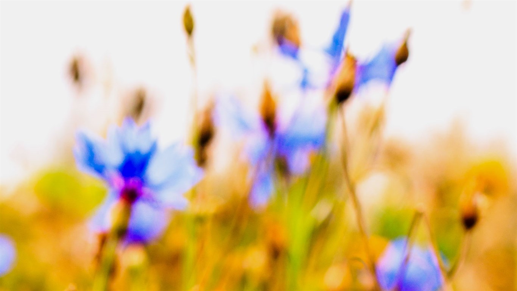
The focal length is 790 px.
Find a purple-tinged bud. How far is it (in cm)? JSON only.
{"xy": [268, 109], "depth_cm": 24.5}
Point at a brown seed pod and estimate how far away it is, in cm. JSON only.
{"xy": [204, 136], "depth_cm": 24.5}
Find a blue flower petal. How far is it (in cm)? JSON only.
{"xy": [172, 175], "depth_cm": 20.5}
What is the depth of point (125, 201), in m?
0.208
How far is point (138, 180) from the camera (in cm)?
21.0
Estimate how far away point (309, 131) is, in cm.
27.6
